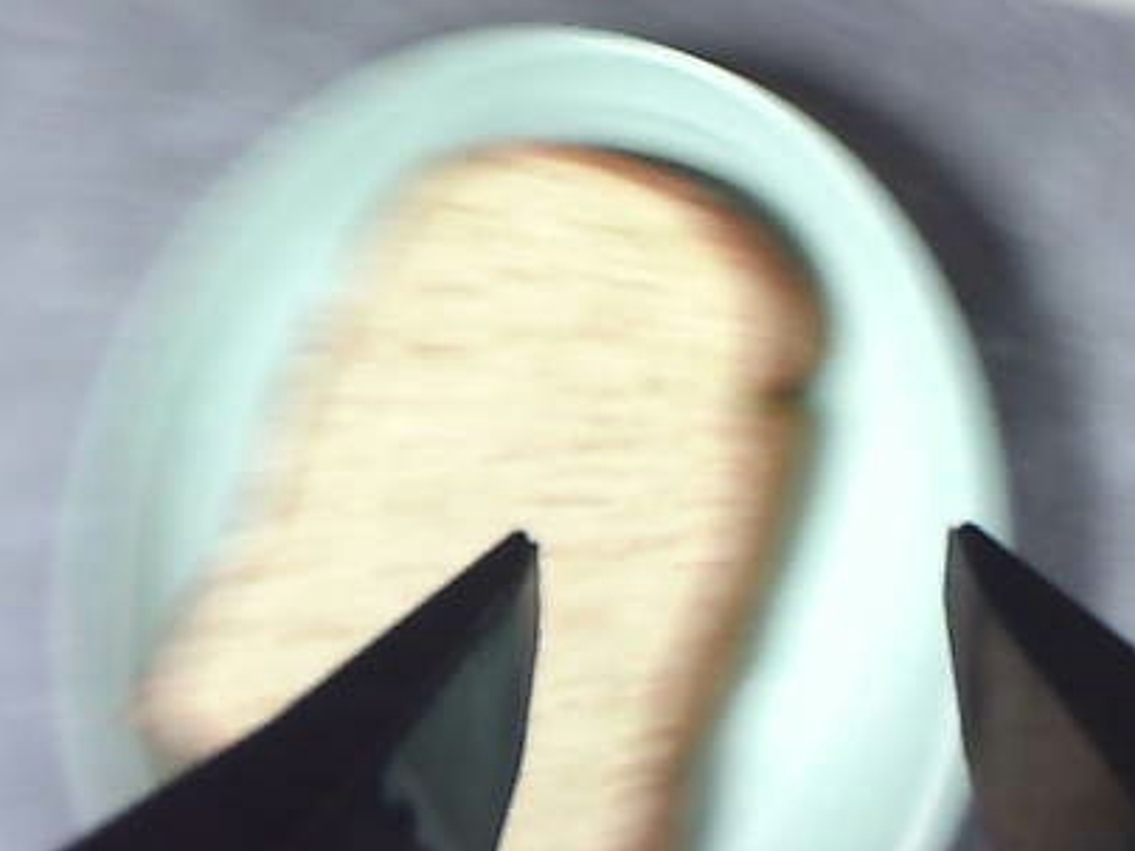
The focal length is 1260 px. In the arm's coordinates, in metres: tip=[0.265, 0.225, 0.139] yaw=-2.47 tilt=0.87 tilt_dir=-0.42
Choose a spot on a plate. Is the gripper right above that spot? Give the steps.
Plate: pixel (835, 782)
Where the gripper would land: (1044, 654)
Error right in the image ≈ -0.038 m
Error up in the image ≈ -0.021 m
Image right, in the arm's axes = (cos(yaw), sin(yaw)) = (cos(-2.47), sin(-2.47)) = (-0.783, -0.622)
Image up, in the arm's axes = (-sin(yaw), cos(yaw)) = (0.622, -0.783)
Move = error right · image right + error up · image up = -0.038 · (-0.783, -0.622) + (-0.021) · (0.622, -0.783) = (0.017, 0.040) m
Target = tip + move = (0.265, 0.225) + (0.017, 0.040) = (0.282, 0.265) m
Distance to move = √(0.017² + 0.040²) = 0.043 m
Lined up (within 0.02 m)? 0.043 ≥ 0.02, so no
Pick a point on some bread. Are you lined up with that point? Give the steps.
Bread: pixel (566, 352)
Where the gripper would land: (1044, 654)
Error right in the image ≈ -0.077 m
Error up in the image ≈ 0.054 m
Image right, in the arm's axes = (cos(yaw), sin(yaw)) = (cos(-2.47), sin(-2.47)) = (-0.783, -0.622)
Image up, in the arm's axes = (-sin(yaw), cos(yaw)) = (0.622, -0.783)
Move = error right · image right + error up · image up = -0.077 · (-0.783, -0.622) + 0.054 · (0.622, -0.783) = (0.094, 0.006) m
Target = tip + move = (0.265, 0.225) + (0.094, 0.006) = (0.359, 0.231) m
Distance to move = √(0.094² + 0.006²) = 0.094 m
Lined up (within 0.02 m)? 0.094 ≥ 0.02, so no
